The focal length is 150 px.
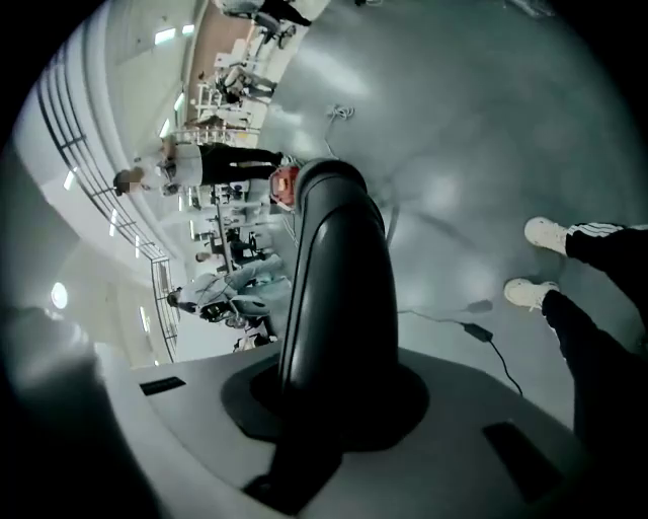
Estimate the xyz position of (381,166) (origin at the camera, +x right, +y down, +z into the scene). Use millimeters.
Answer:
(307, -556, 783)

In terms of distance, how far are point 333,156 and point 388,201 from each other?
59.1 cm

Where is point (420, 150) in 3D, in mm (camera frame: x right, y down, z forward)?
(460, -557, 596)

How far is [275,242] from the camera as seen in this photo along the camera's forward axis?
90.57 inches

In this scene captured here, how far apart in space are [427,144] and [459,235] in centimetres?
46.8

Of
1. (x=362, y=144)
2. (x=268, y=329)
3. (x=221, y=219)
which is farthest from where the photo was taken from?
(x=268, y=329)

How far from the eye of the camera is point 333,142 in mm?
998

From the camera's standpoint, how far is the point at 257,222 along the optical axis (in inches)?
115.87

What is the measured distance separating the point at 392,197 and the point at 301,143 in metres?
1.167

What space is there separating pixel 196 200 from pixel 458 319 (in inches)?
197.91

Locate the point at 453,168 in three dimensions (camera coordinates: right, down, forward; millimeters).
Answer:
(563, -422, 513)

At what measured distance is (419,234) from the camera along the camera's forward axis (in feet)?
2.349

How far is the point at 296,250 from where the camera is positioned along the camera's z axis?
5.911 ft

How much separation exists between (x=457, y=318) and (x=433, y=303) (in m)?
0.148

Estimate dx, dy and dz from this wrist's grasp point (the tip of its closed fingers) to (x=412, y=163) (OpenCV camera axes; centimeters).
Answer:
(43.8, -55.8, 54.2)

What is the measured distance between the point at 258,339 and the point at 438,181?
469.4cm

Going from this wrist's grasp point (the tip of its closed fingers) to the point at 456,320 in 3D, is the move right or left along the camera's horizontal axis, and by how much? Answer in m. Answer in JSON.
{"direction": "right", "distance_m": 0.666}

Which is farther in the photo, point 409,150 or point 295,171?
point 295,171

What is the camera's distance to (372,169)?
834 millimetres

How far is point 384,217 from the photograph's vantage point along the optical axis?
85.1cm

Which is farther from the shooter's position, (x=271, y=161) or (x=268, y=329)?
(x=268, y=329)

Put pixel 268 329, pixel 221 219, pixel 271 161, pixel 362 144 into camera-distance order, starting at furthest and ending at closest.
pixel 268 329 → pixel 221 219 → pixel 271 161 → pixel 362 144

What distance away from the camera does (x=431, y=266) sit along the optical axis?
0.696 metres

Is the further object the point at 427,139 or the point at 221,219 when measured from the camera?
the point at 221,219

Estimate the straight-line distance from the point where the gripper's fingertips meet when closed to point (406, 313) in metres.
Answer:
0.930

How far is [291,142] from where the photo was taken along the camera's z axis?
1441 mm

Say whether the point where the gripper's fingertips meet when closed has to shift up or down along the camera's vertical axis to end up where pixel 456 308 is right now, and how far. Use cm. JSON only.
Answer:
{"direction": "down", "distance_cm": 18.3}
